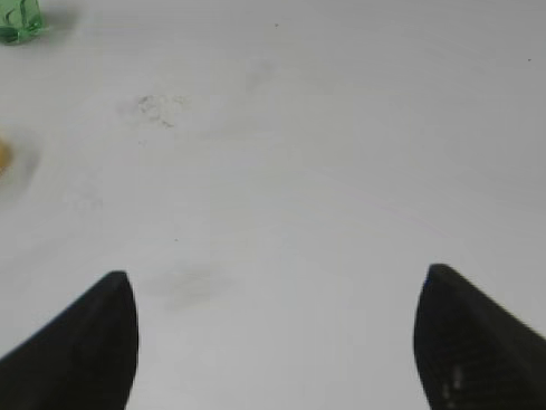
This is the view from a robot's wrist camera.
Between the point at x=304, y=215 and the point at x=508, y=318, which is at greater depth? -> point at x=304, y=215
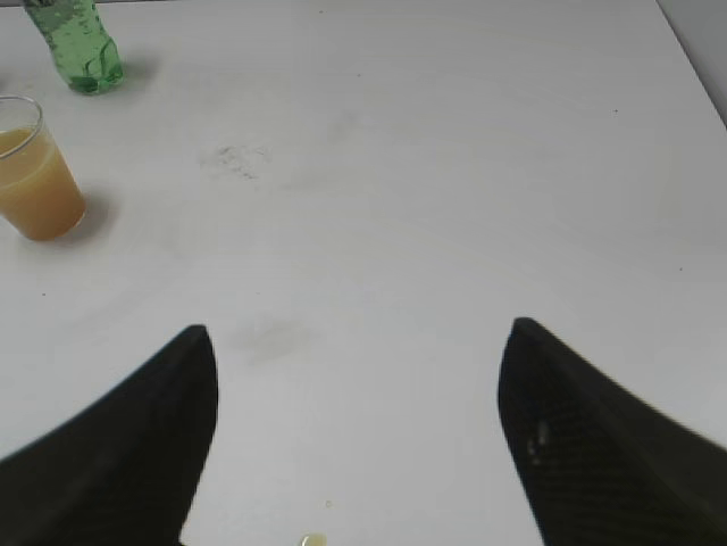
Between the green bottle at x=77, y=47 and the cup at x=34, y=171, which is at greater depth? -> green bottle
